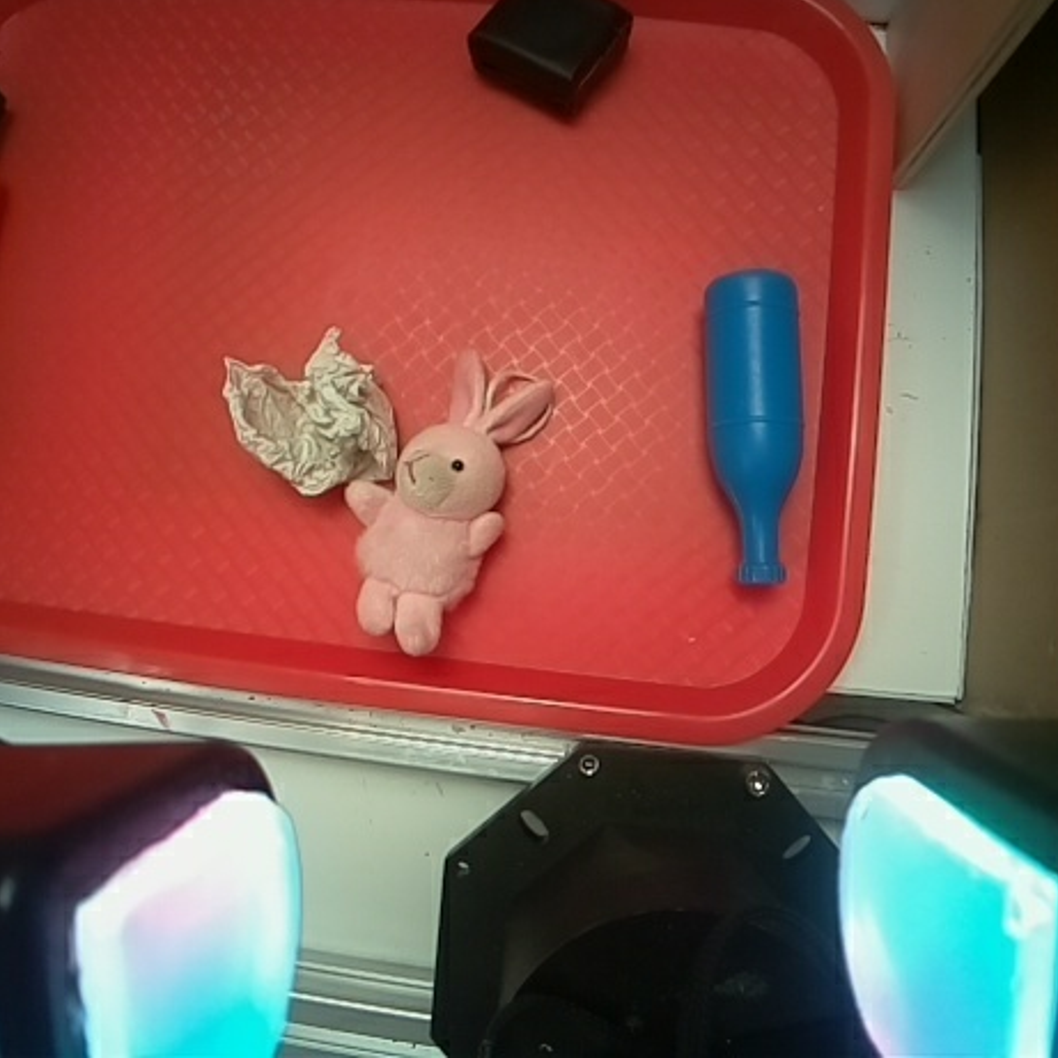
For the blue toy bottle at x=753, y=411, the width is 3.2 centimetres.
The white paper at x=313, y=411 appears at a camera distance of 26.0 centimetres.
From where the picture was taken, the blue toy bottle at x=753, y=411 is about 25.7 centimetres away.
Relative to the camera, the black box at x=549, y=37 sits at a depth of 27.9 centimetres.
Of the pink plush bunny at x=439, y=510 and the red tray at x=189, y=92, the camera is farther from the red tray.
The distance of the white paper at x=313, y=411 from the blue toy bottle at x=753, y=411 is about 15.1 centimetres.
